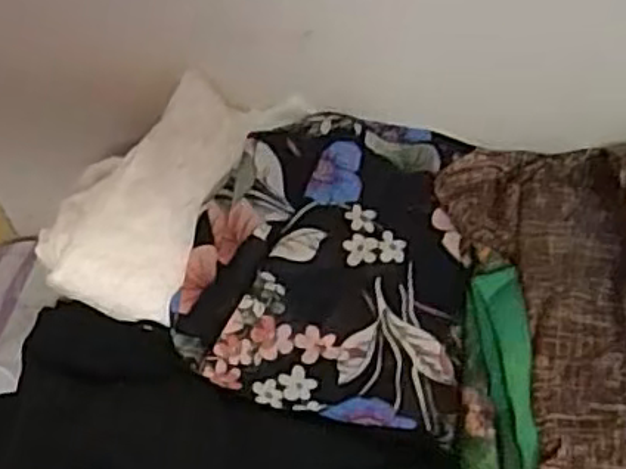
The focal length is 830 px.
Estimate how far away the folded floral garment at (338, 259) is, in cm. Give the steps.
Opposite edges: (325, 114), (325, 419)
Physical size ≈ 16.7 cm
Size in pixels = 419 - 114 = 305 px
Distance = focal length × physical size / size in pixels = 830 × 16.7 / 305 = 45.4 cm
